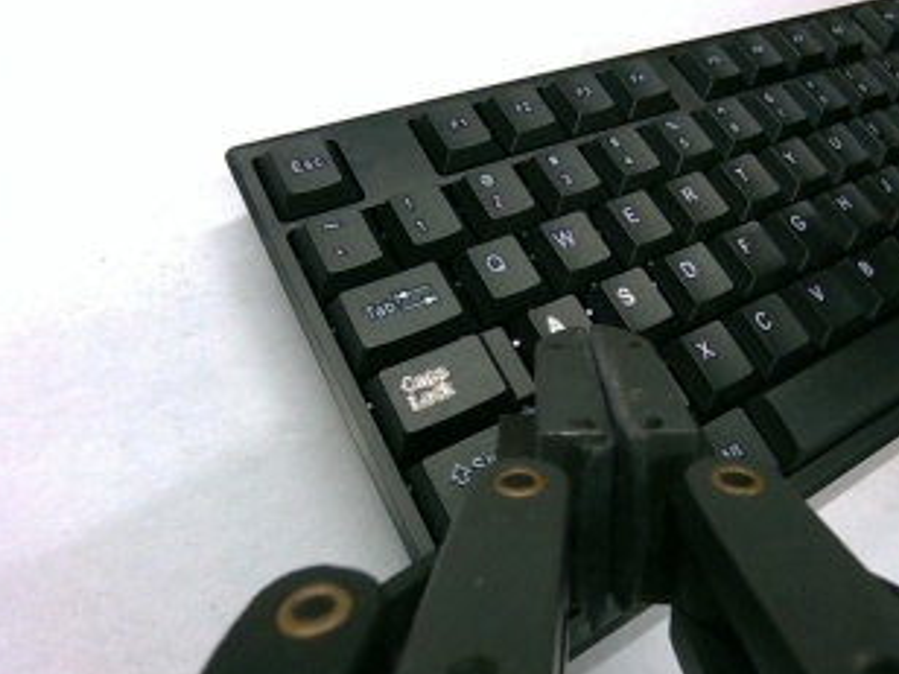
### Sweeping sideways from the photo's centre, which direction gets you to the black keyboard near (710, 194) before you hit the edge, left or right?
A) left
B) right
B

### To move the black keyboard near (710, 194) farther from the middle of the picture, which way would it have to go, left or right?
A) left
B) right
B

